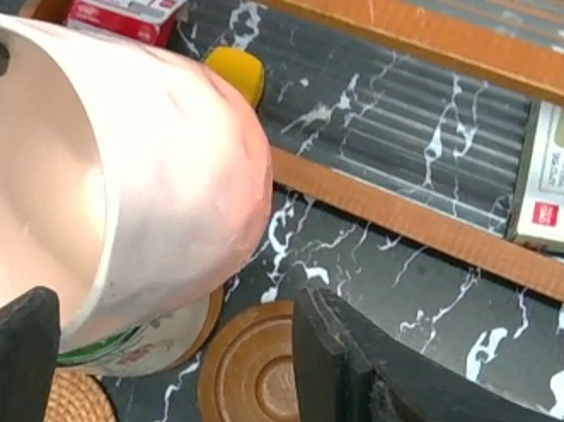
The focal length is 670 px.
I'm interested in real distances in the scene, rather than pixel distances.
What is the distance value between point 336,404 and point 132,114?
0.081 m

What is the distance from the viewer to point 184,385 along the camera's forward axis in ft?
1.365

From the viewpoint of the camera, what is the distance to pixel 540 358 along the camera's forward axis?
0.405 m

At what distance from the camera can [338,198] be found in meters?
0.417

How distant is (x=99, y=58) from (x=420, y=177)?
12.39 inches

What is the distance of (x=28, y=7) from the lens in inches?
17.88

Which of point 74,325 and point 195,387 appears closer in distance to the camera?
point 74,325

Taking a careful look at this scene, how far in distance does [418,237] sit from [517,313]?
2.95 inches

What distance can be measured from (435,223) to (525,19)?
0.139m

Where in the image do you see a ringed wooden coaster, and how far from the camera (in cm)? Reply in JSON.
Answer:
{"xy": [261, 393], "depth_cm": 40.4}

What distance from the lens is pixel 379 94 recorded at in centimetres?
45.7

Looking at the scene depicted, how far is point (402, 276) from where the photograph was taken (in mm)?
424

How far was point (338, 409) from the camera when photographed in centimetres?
10.3

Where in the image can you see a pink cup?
[92,167]

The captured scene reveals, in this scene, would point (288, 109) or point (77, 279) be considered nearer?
point (77, 279)

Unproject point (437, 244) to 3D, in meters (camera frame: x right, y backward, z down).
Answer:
(0.090, -0.405, 0.020)

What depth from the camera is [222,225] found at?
0.182m

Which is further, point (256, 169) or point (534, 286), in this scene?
point (534, 286)

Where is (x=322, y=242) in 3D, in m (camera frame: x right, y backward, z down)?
(0.025, -0.434, 0.020)
